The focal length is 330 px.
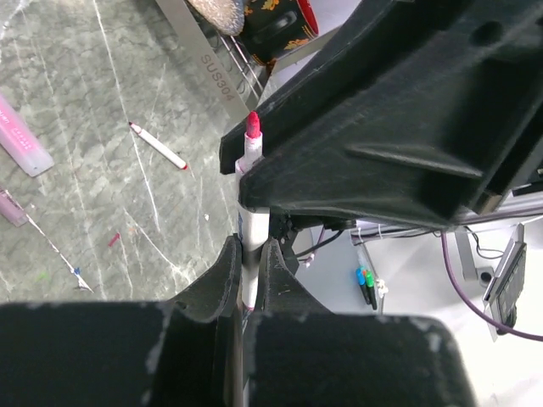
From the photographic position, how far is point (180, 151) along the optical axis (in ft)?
1.384

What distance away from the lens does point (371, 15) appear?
0.114 metres

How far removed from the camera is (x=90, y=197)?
30.7 cm

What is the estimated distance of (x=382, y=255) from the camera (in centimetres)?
104.6

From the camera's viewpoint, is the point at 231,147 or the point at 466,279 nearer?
the point at 231,147

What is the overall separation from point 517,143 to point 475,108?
0.081 ft

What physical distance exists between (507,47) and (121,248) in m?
0.326

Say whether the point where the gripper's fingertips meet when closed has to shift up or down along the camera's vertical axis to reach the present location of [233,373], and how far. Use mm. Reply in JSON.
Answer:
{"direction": "down", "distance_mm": 18}

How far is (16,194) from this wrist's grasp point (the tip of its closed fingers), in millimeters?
222

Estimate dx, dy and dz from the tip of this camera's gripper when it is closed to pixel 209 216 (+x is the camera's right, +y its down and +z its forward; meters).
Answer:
(-0.074, -0.003, 0.293)

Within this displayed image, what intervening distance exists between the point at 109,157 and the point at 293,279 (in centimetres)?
30.0

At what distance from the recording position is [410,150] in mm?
108

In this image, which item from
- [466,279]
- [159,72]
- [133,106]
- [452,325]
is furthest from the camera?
[452,325]

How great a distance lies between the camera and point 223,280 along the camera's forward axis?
0.308 ft

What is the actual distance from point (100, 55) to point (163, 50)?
0.104 metres

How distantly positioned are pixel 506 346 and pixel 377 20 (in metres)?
1.367

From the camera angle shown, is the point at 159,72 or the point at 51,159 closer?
the point at 51,159

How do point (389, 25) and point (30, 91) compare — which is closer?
point (389, 25)

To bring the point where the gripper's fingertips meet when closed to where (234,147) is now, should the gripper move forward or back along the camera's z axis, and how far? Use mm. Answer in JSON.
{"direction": "back", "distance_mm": 30}

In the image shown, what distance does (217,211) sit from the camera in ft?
1.504

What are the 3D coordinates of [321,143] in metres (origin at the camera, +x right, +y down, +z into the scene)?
(0.015, -0.018, 0.098)

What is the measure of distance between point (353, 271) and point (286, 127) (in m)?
0.802

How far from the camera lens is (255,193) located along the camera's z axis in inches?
4.00

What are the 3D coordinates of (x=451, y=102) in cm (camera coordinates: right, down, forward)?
(5.6, -3.2, 10.2)

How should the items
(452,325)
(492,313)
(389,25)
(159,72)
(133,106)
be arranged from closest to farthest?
(389,25), (133,106), (159,72), (492,313), (452,325)

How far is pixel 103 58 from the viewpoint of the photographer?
353mm

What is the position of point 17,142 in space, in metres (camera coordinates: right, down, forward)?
(-0.195, -0.048, 0.252)
